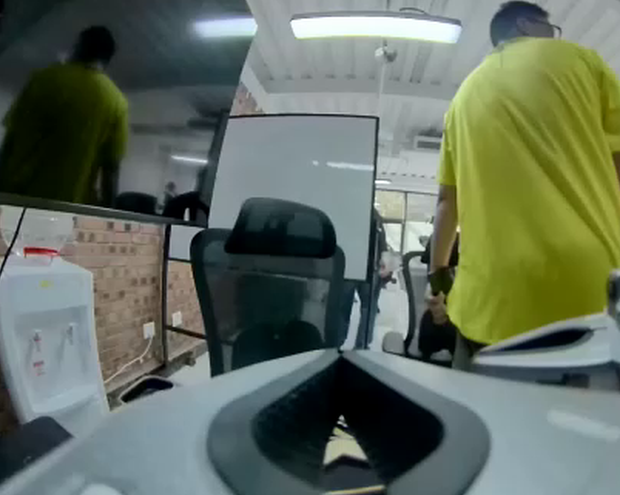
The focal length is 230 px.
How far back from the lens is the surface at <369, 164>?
Somewhere near 1.075 m.
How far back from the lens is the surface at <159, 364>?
Somewhere near 1.210 m.
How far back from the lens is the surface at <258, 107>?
Somewhere near 2.139 m.
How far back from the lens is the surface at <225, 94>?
Somewhere near 0.539 m.
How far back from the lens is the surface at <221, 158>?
Somewhere near 1.191 m.
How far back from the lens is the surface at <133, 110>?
Somewhere near 0.309 m.
